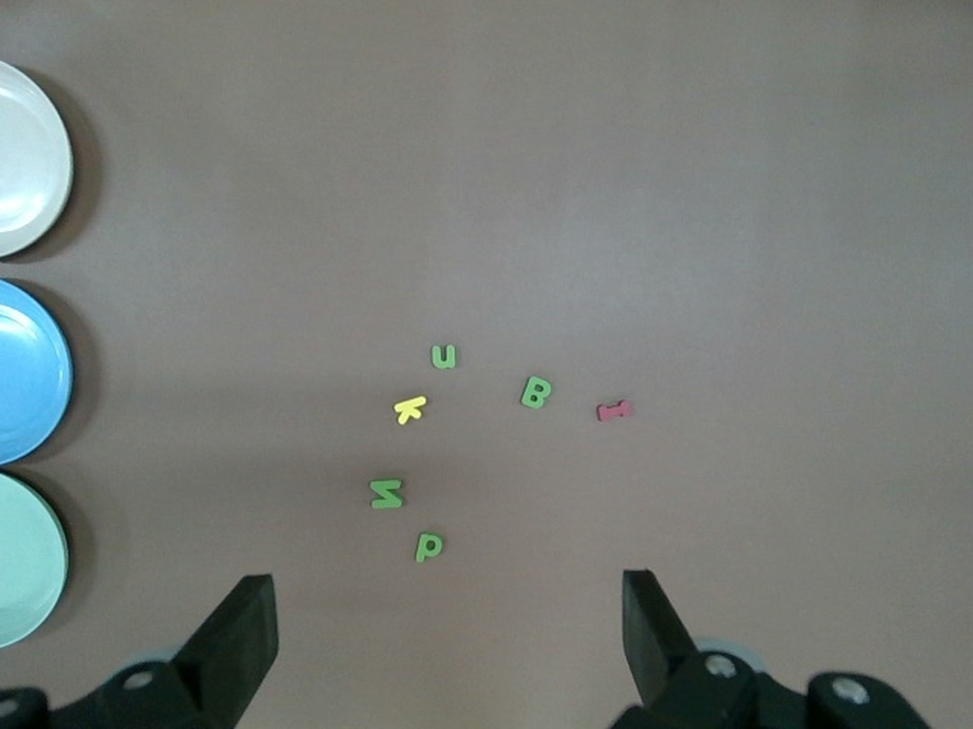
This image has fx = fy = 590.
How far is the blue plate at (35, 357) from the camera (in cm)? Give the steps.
Actual size ≈ 15.0 cm
Edge pixels: (36, 301), (36, 447)
Size in pixels = 447 - 301 = 146 px
Distance = focal length * actual size / size in pixels = 590 * 15.0 / 146 = 60.6 cm
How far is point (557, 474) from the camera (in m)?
0.62
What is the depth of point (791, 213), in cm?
59.9
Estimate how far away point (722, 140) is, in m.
0.59
